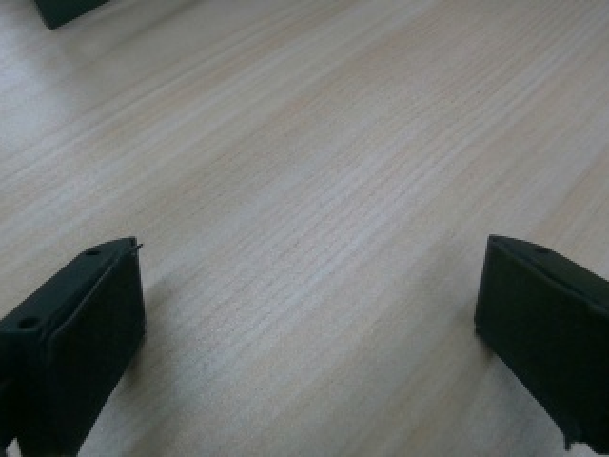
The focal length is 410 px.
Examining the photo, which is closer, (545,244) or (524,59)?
(545,244)

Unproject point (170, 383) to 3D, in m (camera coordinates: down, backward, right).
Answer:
(0.037, -0.095, -0.032)

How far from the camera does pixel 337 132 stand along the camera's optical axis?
0.444ft

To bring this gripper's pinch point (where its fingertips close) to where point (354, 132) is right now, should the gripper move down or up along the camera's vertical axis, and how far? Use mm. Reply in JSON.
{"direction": "up", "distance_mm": 39}

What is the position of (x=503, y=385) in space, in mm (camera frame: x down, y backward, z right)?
(38, -101, 47)

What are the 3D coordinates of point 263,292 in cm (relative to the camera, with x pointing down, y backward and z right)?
(1.7, -10.8, -1.1)

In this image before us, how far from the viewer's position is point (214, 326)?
10.3 cm

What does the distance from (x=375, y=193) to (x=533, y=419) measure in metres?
0.069

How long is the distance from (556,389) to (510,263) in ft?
0.073

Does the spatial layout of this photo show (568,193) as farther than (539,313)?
Yes

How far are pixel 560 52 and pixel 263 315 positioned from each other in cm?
15.0

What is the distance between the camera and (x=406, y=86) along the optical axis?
0.483 feet

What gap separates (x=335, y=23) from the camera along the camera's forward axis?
162 millimetres

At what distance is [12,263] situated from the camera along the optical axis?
10.6 centimetres

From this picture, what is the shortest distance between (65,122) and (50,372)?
0.102 metres

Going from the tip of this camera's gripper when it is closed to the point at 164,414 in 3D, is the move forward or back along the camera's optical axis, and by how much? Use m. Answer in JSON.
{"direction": "back", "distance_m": 0.022}

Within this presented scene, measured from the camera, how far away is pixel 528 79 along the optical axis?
15.3cm

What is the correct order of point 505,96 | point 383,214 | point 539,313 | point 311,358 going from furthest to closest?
1. point 505,96
2. point 383,214
3. point 311,358
4. point 539,313

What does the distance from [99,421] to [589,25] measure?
21.6cm

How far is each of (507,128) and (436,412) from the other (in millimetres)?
94

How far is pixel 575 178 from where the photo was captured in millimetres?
132

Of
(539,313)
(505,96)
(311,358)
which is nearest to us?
(539,313)

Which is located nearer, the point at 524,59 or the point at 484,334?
the point at 484,334

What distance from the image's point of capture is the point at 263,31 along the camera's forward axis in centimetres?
15.7

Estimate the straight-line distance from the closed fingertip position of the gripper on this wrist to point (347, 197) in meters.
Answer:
0.022

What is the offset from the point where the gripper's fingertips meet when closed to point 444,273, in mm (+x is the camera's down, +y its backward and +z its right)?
(5, 0, 35)

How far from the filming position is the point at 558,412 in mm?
70
